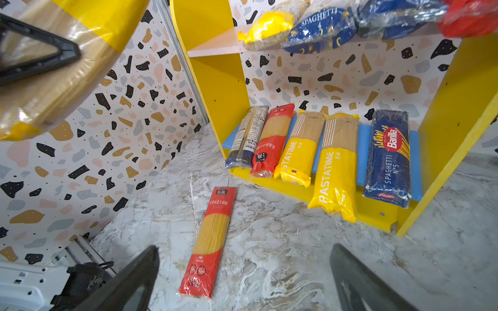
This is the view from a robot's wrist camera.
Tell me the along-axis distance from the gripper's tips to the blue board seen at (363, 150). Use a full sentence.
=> The approach-axis offset between the TCP and the blue board seen at (363, 150) is 12.3 inches.
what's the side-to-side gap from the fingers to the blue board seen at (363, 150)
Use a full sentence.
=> Lining my fingers up with the blue board seen at (363, 150) takes a sideways move of 11.4 inches right.
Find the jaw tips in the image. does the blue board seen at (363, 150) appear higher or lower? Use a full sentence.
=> In the image, the blue board seen at (363, 150) appears higher than the jaw tips.
